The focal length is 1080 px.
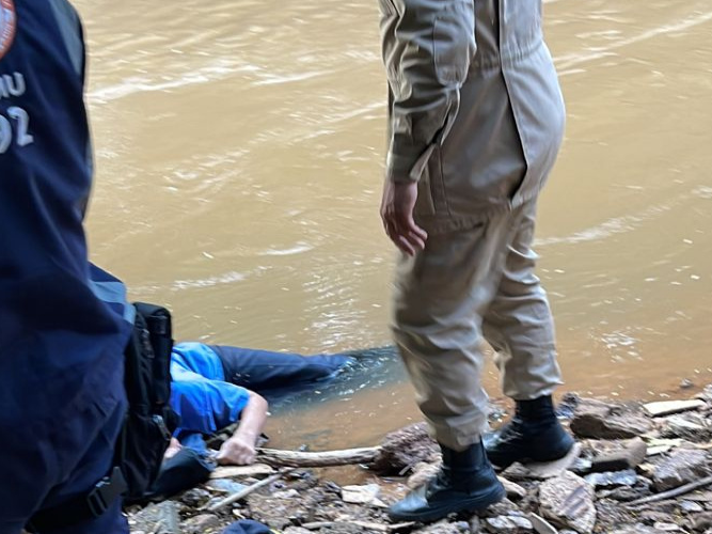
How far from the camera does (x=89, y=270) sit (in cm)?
173

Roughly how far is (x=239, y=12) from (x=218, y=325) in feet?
19.8

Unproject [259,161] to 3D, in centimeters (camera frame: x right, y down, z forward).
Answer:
(-61, -67, 686)

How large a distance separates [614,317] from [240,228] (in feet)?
7.16

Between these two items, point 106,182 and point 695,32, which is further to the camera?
point 695,32

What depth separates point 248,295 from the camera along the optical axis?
534 cm

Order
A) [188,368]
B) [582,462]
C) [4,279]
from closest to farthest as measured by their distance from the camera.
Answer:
[4,279] < [582,462] < [188,368]

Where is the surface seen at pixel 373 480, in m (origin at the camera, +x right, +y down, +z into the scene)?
(0.06, 0.72, 3.62)

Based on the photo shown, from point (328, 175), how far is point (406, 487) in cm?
342

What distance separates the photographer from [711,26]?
366 inches

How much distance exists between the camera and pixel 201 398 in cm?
419

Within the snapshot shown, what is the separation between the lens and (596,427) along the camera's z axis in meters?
3.51

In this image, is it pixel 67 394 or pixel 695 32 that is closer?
pixel 67 394

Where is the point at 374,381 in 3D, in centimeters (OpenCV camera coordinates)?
(8, 48, 451)

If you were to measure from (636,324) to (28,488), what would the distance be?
3.63m

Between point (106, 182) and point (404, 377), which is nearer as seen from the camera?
point (404, 377)

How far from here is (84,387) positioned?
165cm

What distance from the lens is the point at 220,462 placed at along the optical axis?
3700mm

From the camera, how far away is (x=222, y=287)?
17.8 feet

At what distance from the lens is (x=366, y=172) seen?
663 cm

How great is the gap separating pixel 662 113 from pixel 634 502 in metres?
4.76

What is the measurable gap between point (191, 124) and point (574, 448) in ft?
16.3

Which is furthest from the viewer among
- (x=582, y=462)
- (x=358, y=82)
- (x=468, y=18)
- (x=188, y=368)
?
(x=358, y=82)
